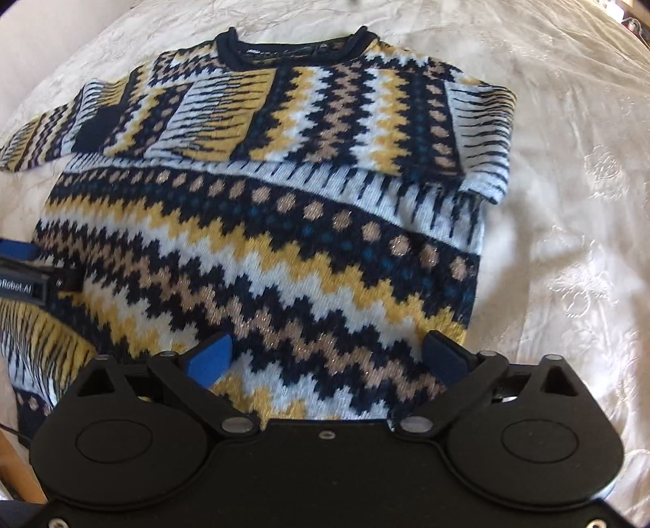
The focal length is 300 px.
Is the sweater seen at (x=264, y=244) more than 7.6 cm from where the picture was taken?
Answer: yep
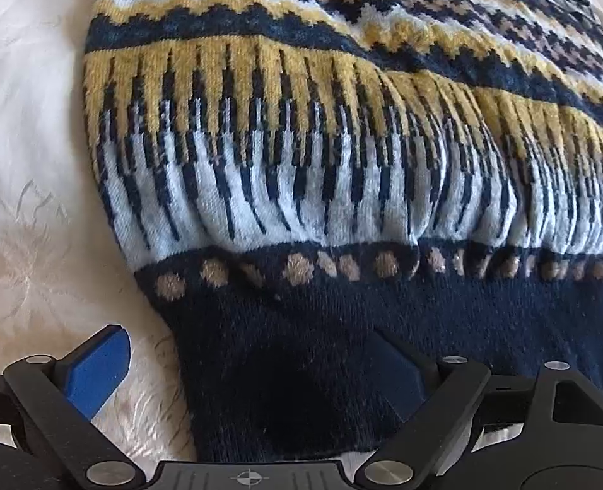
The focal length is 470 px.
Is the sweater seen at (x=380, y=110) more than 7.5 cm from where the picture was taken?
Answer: yep
